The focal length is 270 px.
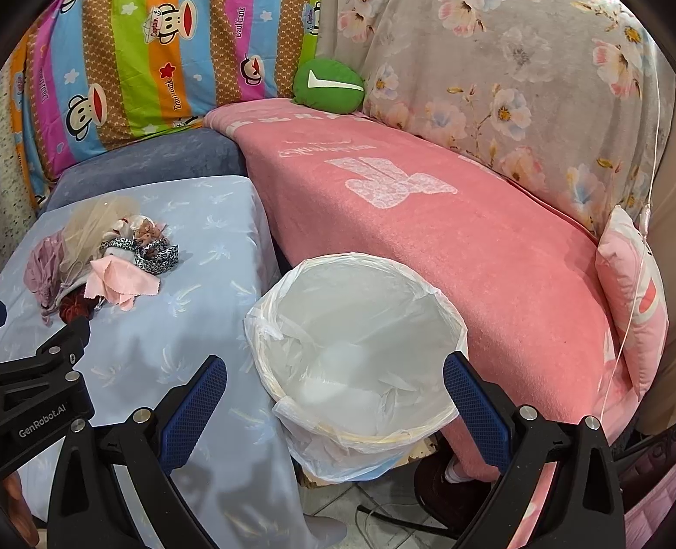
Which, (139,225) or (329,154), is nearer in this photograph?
(139,225)

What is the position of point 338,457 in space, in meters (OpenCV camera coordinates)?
(0.001, 0.177, 0.217)

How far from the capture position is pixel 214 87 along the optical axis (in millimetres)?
835

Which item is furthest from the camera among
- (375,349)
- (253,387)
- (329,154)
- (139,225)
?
(329,154)

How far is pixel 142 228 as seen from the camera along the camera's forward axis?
293 mm

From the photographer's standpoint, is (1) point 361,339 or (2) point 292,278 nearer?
(2) point 292,278

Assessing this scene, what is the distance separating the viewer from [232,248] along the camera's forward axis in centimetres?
36.9

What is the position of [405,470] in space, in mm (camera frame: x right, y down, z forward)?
(243, 698, 753)

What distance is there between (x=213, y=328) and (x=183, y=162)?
0.673 metres

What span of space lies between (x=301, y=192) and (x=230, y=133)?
1.640 feet

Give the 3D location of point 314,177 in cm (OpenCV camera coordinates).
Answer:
(-4.5, -18.6, 49.2)

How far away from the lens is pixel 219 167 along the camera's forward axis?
75.8cm

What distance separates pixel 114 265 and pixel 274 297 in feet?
0.748

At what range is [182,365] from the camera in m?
0.227

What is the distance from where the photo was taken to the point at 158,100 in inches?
27.75

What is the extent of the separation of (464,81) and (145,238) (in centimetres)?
101.7

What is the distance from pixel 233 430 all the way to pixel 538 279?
480mm

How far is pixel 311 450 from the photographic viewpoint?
217 millimetres

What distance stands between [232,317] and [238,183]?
0.356m

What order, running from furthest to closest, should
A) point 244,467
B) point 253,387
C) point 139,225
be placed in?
point 139,225 > point 253,387 > point 244,467

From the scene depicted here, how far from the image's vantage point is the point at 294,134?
69.7 centimetres

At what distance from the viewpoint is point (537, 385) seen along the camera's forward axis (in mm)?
237

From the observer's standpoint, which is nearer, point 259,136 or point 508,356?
point 508,356
